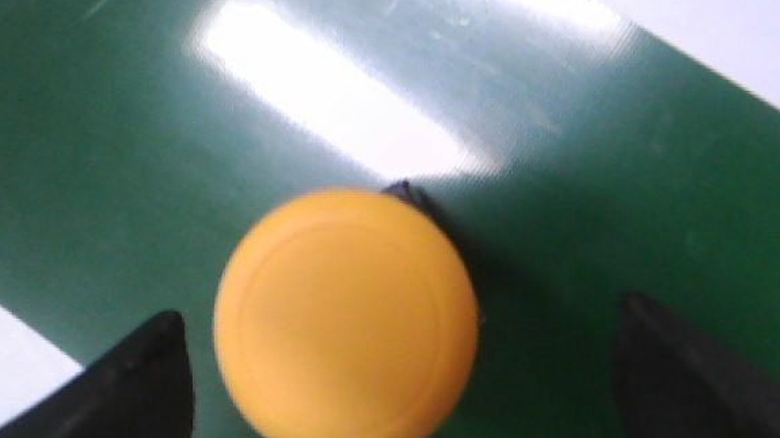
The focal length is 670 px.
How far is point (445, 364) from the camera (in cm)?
9.8
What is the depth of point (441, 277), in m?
0.101
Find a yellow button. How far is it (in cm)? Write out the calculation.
Pixel: (347, 324)
Edge pixels: (215, 328), (479, 328)
Span in pixels = 479 - 215 = 264 px
Real span ≈ 4.1 cm
Depth = focal length * real span / span in pixels = 670 * 4.1 / 264 = 10.4 cm
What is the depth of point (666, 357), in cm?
9.4
